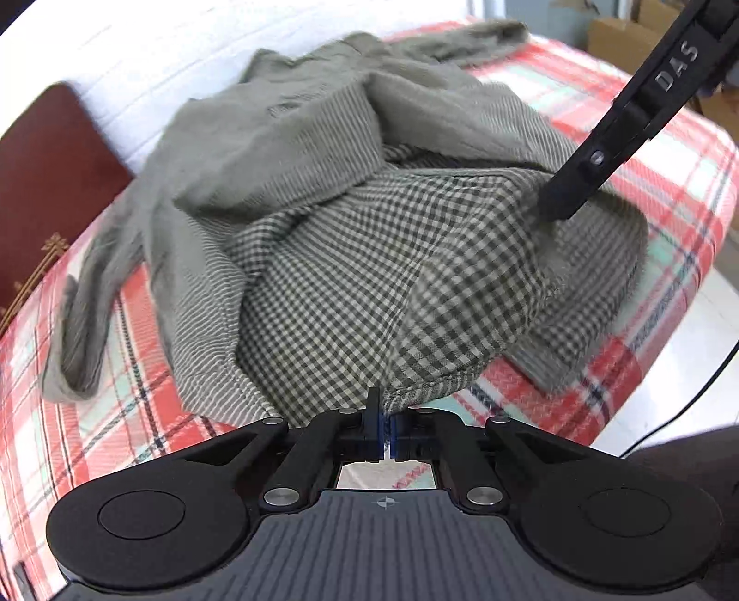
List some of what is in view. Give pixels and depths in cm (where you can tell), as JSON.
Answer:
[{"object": "plaid bedspread", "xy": [647, 153], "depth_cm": 28.3}, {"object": "grey-green shirt", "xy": [296, 185], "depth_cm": 25.9}, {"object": "dark wooden headboard", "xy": [51, 176]}]

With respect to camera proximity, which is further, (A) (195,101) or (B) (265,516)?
(A) (195,101)

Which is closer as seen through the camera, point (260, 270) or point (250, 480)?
point (250, 480)

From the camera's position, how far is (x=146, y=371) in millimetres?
253

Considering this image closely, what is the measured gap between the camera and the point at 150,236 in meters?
0.29

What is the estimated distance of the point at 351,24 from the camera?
1.441 feet

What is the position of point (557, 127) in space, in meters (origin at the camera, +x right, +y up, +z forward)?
(0.185, 0.204, 0.309)

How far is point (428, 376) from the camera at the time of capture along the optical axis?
0.464ft

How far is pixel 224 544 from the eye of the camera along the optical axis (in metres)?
0.04

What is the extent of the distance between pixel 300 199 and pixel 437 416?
220 millimetres

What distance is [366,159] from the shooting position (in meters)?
0.26

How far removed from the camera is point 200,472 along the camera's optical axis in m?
0.06

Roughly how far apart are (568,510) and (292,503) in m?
0.05

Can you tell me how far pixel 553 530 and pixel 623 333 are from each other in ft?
0.68

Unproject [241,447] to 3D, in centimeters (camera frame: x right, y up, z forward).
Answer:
(-3.9, -3.5, 7.8)

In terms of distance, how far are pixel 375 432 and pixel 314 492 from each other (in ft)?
0.12

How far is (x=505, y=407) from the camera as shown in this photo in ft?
0.65

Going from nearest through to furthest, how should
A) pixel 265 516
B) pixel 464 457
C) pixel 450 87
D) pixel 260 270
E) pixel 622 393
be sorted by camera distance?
1. pixel 265 516
2. pixel 464 457
3. pixel 622 393
4. pixel 260 270
5. pixel 450 87
